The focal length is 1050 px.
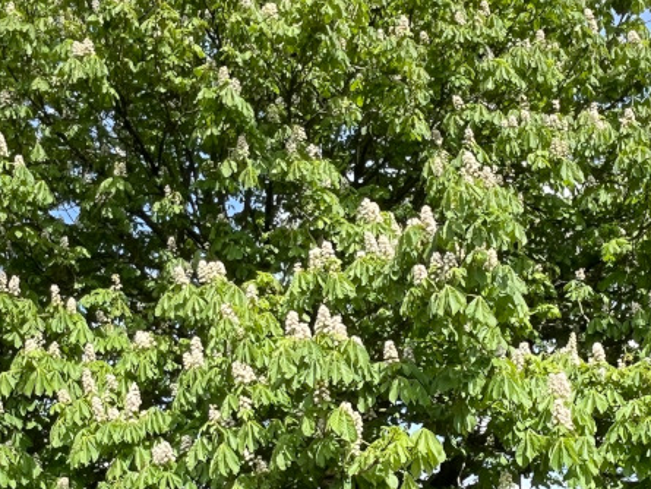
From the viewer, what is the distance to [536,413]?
710 cm

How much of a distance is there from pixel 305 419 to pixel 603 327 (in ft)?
14.0

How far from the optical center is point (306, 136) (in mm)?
11167

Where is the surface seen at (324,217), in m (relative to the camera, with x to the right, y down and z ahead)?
(-0.01, -0.24, 9.71)

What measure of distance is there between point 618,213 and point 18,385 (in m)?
6.20

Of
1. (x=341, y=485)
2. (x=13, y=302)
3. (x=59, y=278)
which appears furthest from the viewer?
(x=59, y=278)

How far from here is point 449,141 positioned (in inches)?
423

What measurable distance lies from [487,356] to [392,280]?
891 millimetres

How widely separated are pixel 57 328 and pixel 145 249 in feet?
8.63

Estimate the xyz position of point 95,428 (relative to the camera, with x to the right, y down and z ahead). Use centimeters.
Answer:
(-165, 132, 755)

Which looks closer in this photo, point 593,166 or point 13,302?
point 13,302

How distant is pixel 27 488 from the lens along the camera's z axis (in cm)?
862

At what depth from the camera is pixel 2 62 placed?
10.9 metres

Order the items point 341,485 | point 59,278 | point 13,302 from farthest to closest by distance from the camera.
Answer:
point 59,278 > point 13,302 > point 341,485

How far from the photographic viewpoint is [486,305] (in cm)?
701

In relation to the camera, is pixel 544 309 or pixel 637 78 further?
pixel 637 78

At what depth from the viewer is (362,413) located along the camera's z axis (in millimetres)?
7712

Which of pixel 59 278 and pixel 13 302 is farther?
pixel 59 278

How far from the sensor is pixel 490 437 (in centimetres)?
802

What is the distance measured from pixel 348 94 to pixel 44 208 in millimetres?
3297

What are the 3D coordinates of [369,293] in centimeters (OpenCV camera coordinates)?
(33, 37, 778)

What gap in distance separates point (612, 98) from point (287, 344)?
21.5ft

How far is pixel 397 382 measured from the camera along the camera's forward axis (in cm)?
728
